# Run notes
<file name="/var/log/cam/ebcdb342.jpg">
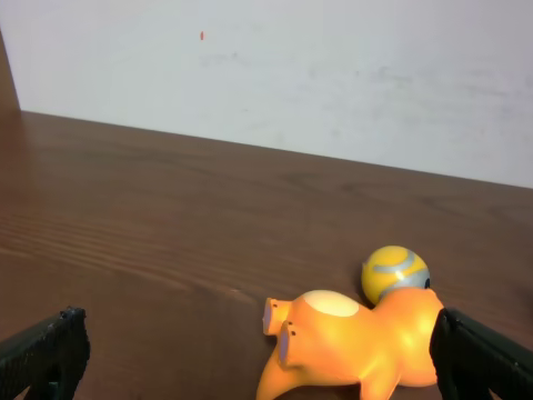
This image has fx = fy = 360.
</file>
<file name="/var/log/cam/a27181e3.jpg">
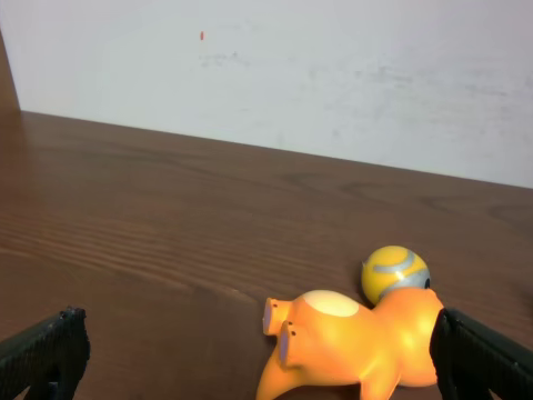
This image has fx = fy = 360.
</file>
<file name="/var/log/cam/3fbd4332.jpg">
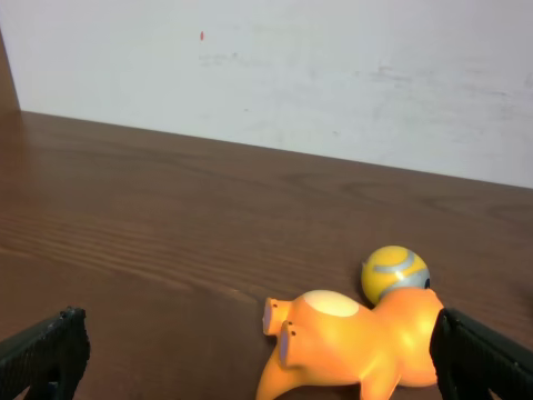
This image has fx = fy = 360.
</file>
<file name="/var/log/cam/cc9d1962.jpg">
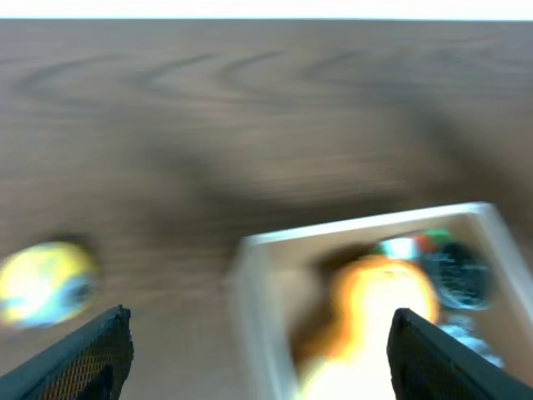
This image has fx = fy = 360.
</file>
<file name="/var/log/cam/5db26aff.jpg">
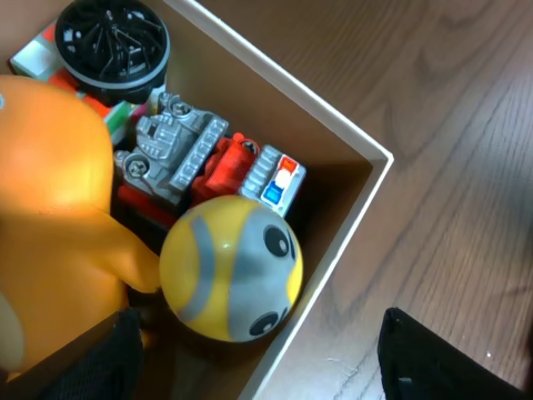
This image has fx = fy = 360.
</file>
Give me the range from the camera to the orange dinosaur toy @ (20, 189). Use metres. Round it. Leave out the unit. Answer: 0.14
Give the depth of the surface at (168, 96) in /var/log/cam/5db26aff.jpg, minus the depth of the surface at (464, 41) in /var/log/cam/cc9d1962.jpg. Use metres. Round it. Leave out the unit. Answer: -0.38
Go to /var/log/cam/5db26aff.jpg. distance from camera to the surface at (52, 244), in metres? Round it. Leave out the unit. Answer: 0.15
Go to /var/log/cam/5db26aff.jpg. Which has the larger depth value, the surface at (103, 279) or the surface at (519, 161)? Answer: surface at (519, 161)
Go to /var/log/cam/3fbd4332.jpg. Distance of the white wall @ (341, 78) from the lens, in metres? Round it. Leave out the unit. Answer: 0.54
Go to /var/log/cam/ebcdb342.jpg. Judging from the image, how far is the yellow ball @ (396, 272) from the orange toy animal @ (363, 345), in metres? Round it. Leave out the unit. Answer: 0.09
